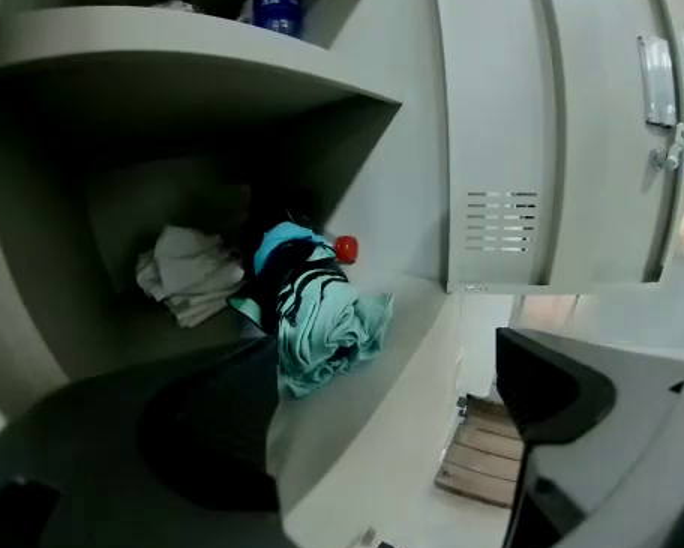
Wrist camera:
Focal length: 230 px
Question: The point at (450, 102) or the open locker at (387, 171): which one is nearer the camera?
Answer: the point at (450, 102)

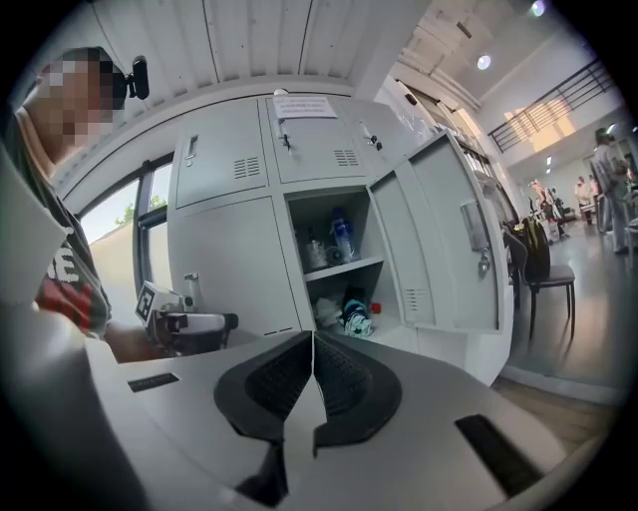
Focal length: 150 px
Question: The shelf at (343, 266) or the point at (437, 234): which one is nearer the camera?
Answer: the point at (437, 234)

